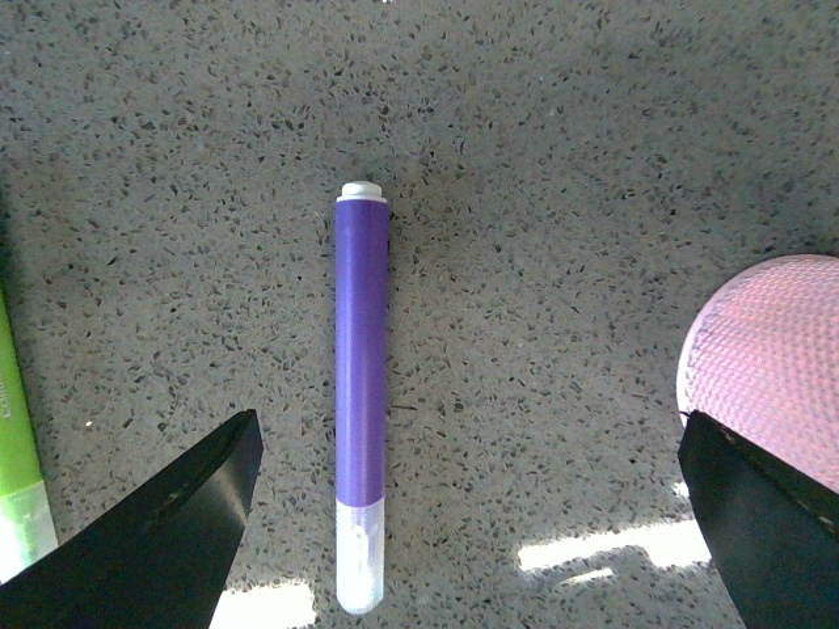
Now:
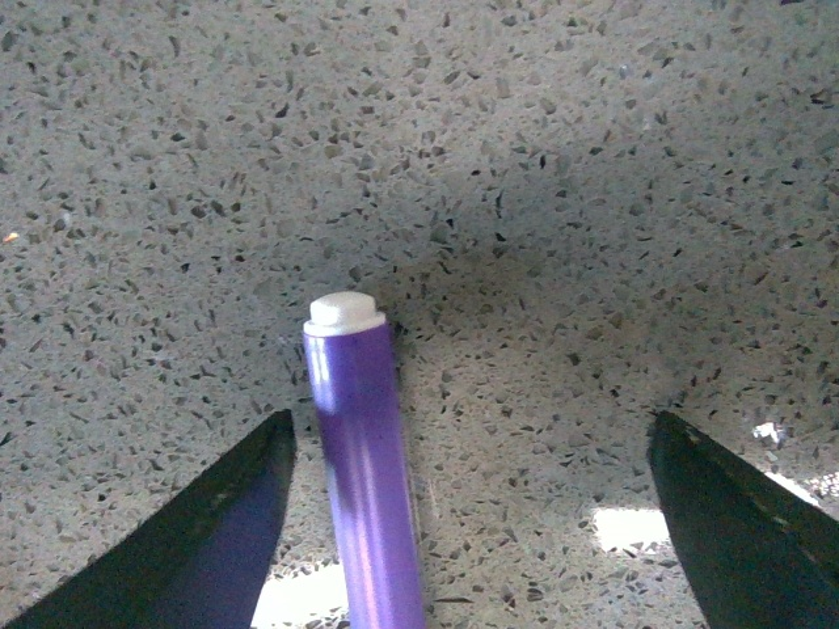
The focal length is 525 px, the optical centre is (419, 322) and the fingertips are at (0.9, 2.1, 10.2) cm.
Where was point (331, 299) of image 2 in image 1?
[356, 182]
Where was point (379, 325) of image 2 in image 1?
[383, 202]
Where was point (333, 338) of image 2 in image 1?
[354, 202]
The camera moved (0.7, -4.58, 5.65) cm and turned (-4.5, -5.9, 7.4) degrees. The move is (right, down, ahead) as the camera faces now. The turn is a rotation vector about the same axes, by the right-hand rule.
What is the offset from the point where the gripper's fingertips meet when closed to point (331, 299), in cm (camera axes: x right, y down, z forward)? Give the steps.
Same point in image 1: (356, 182)
Lens distortion: small
With the camera's turn undone = (356, 182) rotated by (4.5, 5.9, -7.4) degrees = (389, 144)
Parallax in y = 144 - 299 = -155 px
Pixels from centre = 144 - 322 = -178 px
Depth = (focal length × move down - pixels from centre × move ahead) / parallax = (525 × (-4.58) - (-178) × 5.65) / (-155) = (-2404.5 - (-1005.7)) / (-155) = -1398.8 / (-155) = 9.0 cm
Right of the camera = (x - centre x) × depth / focal length = (331 - 419) × 9.0 / 525 = -1.5 cm
Down from the camera = (y - centre y) × depth / focal length = (299 - 322) × 9.0 / 525 = -0.4 cm
From the fingertips = (right, down, depth) - fingertips = (-1.5, -0.4, 9.0) - (0.9, 2.1, 10.2) = (-2.4, -2.5, -1.2) cm
Would closing now pinch that exact spot? no
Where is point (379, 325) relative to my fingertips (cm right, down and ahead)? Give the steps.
Same point in image 1: (383, 202)
Lens distortion: small
With the camera's turn undone = (383, 202) rotated by (4.5, 5.9, -7.4) degrees = (419, 161)
Parallax in y = 161 - 325 = -164 px
Pixels from centre = 161 - 322 = -161 px
Depth = (focal length × move down - pixels from centre × move ahead) / parallax = (525 × (-4.58) - (-161) × 5.65) / (-164) = (-2404.5 - (-909.65)) / (-164) = -1494.85 / (-164) = 9.1 cm
Right of the camera = (x - centre x) × depth / focal length = (379 - 419) × 9.1 / 525 = -0.7 cm
Down from the camera = (y - centre y) × depth / focal length = (325 - 322) × 9.1 / 525 = 0.1 cm
From the fingertips = (right, down, depth) - fingertips = (-0.7, 0.1, 9.1) - (0.9, 2.1, 10.2) = (-1.6, -2.0, -1.1) cm
Would closing now pinch that exact spot? no
